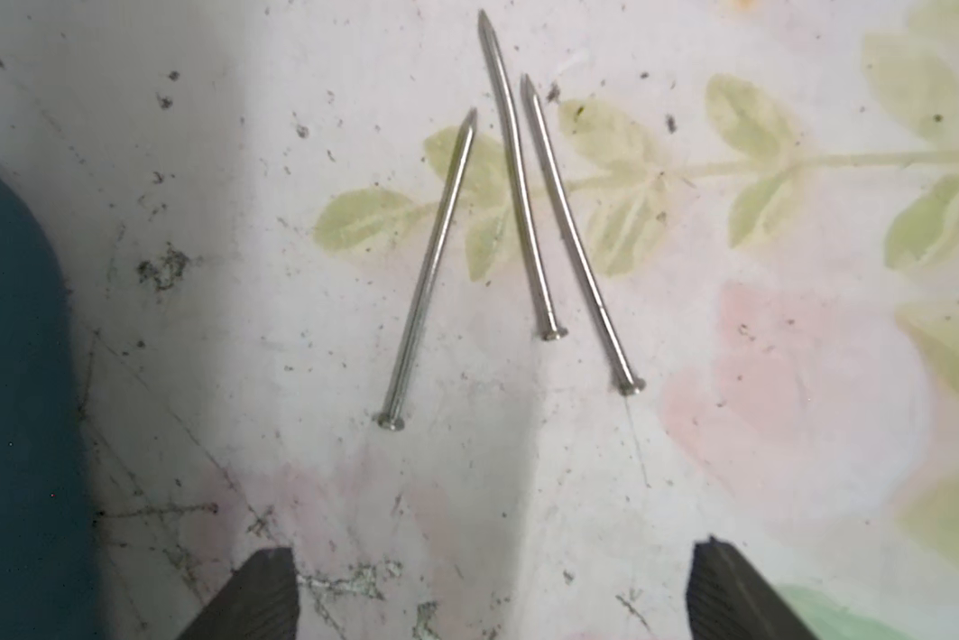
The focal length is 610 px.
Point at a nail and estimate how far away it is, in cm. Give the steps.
Position in the image: (627, 380)
Edges: (524, 97), (634, 392)
Size in pixels = √((634 − 524)² + (392 − 97)²) = 315 px
Actual size ≈ 7.2 cm
Distance = focal length × actual size ÷ size in pixels = 610 × 7.2 ÷ 315 = 13.9 cm
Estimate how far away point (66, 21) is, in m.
0.148
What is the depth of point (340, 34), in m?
0.147
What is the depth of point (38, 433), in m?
0.133
